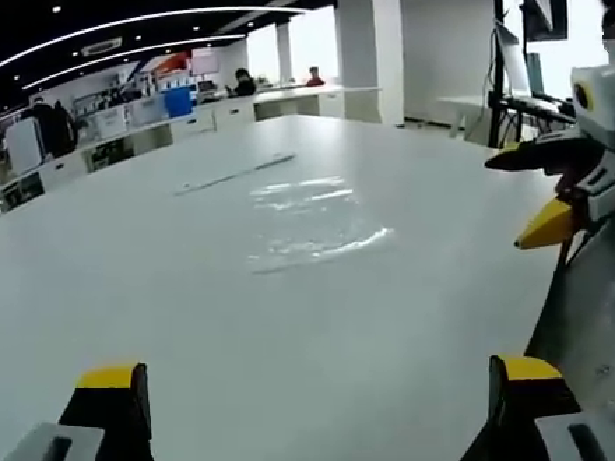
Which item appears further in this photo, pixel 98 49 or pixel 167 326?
pixel 98 49

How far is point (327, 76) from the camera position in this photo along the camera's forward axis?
471.9cm

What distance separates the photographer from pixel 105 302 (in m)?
0.275

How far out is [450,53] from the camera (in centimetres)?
332.0

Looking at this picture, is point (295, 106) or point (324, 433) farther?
point (295, 106)

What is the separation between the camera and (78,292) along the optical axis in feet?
0.948

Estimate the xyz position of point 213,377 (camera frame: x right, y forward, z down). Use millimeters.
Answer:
(-74, 201, 115)

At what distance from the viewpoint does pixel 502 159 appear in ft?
0.844

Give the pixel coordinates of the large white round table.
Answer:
(71, 296)

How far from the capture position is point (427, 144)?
72.5 centimetres

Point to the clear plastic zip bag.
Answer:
(315, 220)

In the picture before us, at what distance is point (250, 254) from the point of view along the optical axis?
34.6 centimetres

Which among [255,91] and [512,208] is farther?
[255,91]

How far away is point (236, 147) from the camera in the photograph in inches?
32.56

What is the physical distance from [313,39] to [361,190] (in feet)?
18.224

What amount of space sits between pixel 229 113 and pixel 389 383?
2.520 metres

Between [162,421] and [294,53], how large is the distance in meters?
6.330

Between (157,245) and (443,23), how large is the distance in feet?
15.344

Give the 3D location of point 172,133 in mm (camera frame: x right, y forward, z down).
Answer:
(-1096, 2105, -777)
